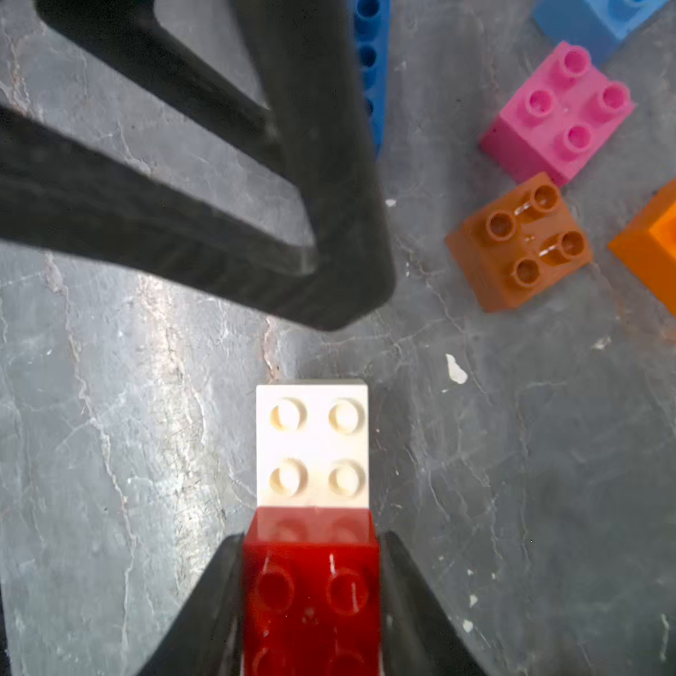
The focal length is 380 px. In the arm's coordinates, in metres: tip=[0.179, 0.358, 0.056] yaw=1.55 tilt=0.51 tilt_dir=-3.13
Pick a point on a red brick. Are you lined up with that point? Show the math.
Red brick: at (309, 591)
Spot straight below the gripper: (310, 553)
Offset right in the image: about 0.000 m
Offset up in the image: about -0.003 m
Image right, in the arm's axes = (cos(yaw), sin(yaw)) = (cos(1.55), sin(1.55)) = (0.021, 1.000)
Image up, in the arm's axes = (-sin(yaw), cos(yaw)) = (-1.000, 0.021)
Move = offset right * image right + offset up * image up = 0.000 * (0.021, 1.000) + (-0.003) * (-1.000, 0.021) = (0.003, 0.000) m
Target = tip + move = (0.179, 0.358) + (0.003, 0.000) = (0.182, 0.358) m
Length of the move = sqrt(0.003^2 + 0.000^2) = 0.003 m
Lined up (within 0.02 m)? 0.003 < 0.02, so yes
